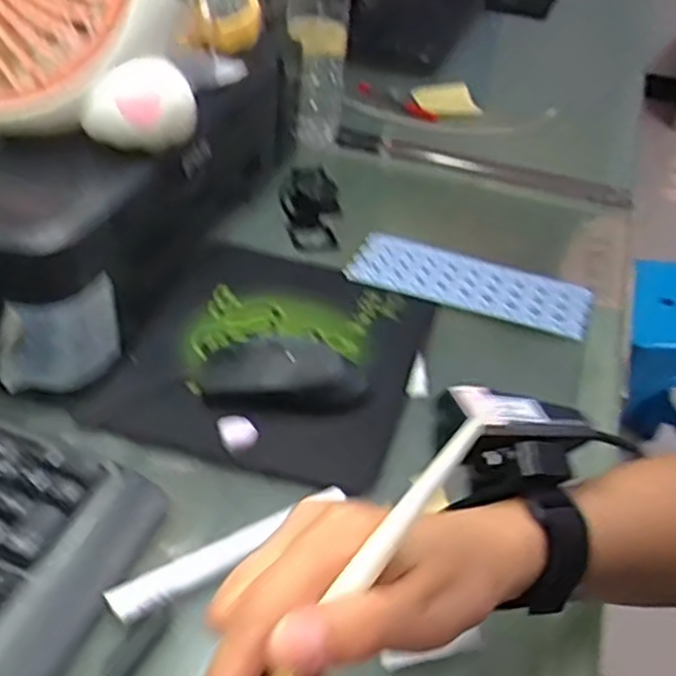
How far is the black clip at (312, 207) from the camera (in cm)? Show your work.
Edge pixels: (309, 166), (309, 252)
Real size ≈ 7.8 cm
Size in pixels = 252 - 166 = 86 px
Focal length ≈ 760 px
Depth = focal length × real size / size in pixels = 760 × 7.8 / 86 = 68.9 cm
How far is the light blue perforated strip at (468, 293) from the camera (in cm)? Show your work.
Edge pixels: (353, 254), (587, 318)
Real size ≈ 21.4 cm
Size in pixels = √((587 - 353)² + (318 - 254)²) = 243 px
Depth = focal length × real size / size in pixels = 760 × 21.4 / 243 = 66.9 cm
